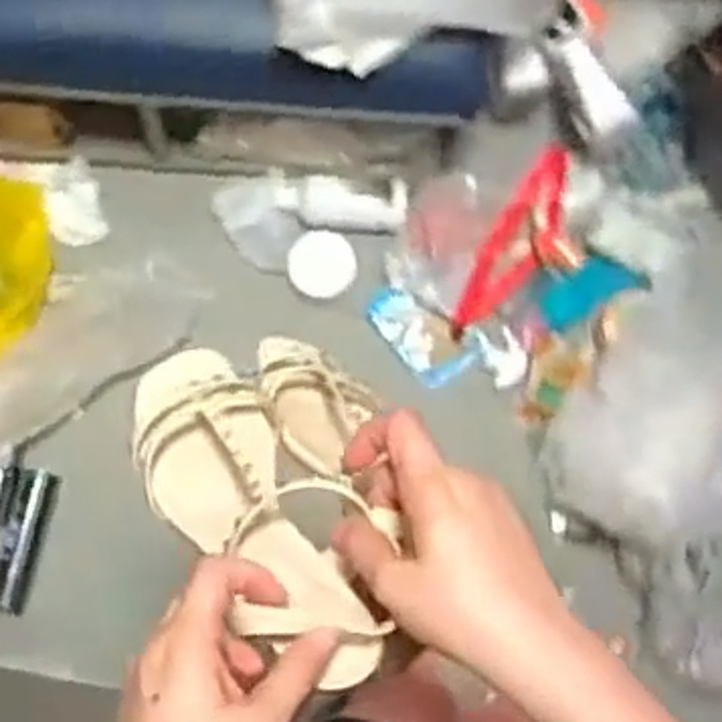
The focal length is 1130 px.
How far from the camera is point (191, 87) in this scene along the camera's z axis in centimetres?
151.5

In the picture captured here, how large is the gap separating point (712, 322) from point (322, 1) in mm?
610

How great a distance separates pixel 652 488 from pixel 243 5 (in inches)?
31.29

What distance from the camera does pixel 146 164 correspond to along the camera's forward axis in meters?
1.509

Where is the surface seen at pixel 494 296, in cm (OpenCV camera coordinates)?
(17.0, -8.0, 151.5)

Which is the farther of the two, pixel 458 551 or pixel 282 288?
pixel 282 288

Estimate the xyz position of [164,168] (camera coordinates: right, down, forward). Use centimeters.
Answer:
(-26.2, -25.1, 151.2)

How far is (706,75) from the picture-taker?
1.476m

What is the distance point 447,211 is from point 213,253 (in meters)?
0.310

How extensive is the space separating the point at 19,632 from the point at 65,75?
0.723m

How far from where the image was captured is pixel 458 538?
1.628ft

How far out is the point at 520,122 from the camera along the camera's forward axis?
1.516 metres

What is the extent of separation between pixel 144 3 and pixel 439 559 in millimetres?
1168

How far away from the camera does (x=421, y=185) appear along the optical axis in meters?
1.495

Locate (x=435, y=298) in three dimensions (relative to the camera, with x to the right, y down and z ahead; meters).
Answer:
(0.094, -0.078, 1.505)

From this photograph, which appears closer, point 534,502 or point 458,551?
point 458,551

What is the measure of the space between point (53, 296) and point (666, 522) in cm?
82.8

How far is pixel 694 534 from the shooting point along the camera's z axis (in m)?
1.407

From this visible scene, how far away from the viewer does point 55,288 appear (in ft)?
4.861

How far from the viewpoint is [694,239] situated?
1.549 metres

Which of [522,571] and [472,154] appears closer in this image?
[522,571]
